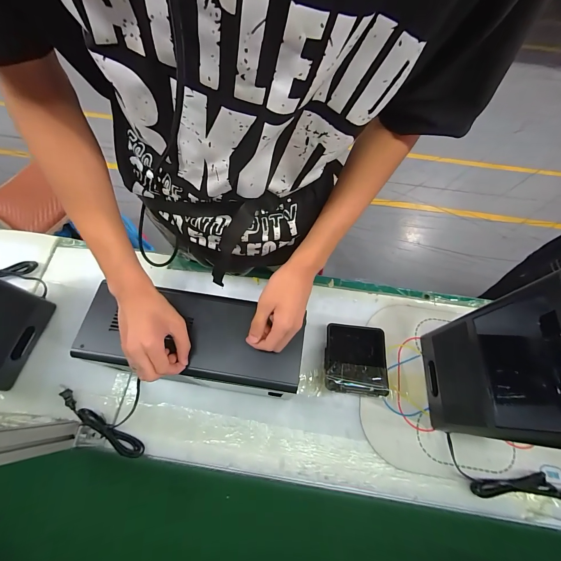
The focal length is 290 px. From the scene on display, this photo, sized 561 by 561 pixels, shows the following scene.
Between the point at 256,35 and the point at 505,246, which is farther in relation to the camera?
the point at 505,246

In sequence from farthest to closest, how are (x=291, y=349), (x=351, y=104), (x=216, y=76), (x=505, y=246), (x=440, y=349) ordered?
1. (x=505, y=246)
2. (x=440, y=349)
3. (x=291, y=349)
4. (x=351, y=104)
5. (x=216, y=76)

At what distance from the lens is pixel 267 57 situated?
196 millimetres

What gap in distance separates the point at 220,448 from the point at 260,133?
0.558 m

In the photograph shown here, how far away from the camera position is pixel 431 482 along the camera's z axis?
21.61 inches

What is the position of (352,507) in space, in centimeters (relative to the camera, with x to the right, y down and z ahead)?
(25.9, 81.0, 103.7)

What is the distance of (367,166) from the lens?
1.201ft

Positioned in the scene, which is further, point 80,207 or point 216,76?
point 80,207

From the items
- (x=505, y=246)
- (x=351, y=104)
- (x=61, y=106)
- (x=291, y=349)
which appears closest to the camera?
(x=351, y=104)

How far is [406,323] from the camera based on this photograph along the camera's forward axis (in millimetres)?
668

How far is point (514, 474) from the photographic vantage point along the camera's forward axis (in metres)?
0.551

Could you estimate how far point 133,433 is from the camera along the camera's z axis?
570 mm

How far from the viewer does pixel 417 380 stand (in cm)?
62.3

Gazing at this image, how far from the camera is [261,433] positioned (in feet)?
1.898

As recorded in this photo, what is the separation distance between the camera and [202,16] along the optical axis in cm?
17.7

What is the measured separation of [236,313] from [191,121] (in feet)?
0.979

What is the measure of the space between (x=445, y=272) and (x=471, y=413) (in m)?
1.186

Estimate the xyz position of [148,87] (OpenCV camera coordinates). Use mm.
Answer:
(-108, -157, 236)

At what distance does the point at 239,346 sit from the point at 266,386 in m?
0.075

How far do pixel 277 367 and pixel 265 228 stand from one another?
21.4 centimetres

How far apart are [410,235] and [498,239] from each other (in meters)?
0.483

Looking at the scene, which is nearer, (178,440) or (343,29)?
(343,29)

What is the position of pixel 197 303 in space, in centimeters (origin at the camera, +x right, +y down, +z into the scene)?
(-13.5, 3.7, 47.3)
